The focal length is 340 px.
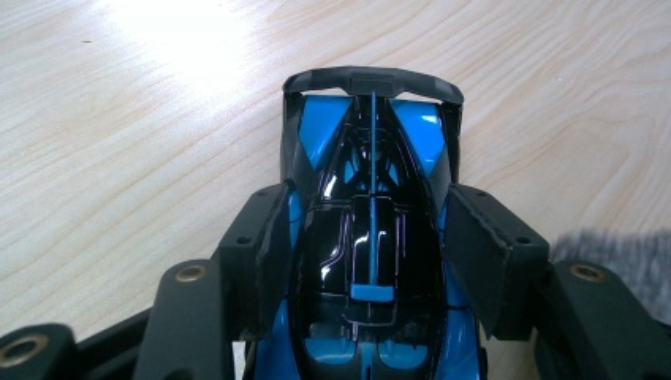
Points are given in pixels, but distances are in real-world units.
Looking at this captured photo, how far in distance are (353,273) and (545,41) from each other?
20.4 centimetres

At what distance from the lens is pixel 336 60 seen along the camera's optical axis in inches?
7.42

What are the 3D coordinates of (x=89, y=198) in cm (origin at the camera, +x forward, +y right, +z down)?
(13.9, -10.1, 0.3)

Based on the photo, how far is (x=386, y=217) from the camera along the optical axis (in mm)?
91

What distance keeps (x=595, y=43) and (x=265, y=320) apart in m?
0.25

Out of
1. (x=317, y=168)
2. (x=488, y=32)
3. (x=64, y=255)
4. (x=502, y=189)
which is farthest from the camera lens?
(x=488, y=32)

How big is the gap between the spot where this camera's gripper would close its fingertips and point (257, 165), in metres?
0.06

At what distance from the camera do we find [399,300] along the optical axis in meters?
0.08

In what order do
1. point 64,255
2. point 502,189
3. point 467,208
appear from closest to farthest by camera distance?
point 467,208 < point 64,255 < point 502,189

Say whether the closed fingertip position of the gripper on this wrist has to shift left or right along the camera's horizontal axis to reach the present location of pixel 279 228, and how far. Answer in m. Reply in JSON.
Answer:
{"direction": "left", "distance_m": 0.023}

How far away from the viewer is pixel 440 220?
0.10 meters

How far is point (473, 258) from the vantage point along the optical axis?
0.08 meters

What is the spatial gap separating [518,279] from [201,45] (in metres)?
0.19

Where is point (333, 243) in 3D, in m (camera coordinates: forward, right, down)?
(0.089, -0.001, 0.014)

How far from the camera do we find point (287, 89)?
12.1cm

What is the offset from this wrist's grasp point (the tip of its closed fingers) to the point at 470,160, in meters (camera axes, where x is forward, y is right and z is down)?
(0.044, 0.052, -0.021)

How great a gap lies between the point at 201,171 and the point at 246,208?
73 mm

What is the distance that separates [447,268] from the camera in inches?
3.62

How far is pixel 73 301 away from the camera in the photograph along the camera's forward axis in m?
0.12

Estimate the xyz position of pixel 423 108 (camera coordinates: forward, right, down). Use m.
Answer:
(0.121, 0.031, -0.029)

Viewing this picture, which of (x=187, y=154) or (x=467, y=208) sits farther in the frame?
(x=187, y=154)

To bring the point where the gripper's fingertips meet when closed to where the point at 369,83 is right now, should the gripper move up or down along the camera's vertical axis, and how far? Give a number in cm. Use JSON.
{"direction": "up", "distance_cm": 4.6}

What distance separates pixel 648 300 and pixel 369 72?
13.6cm

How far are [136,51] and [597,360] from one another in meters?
0.22

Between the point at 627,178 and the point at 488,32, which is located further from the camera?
the point at 488,32

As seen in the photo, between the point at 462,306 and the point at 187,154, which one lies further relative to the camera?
the point at 187,154

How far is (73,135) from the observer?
0.509ft
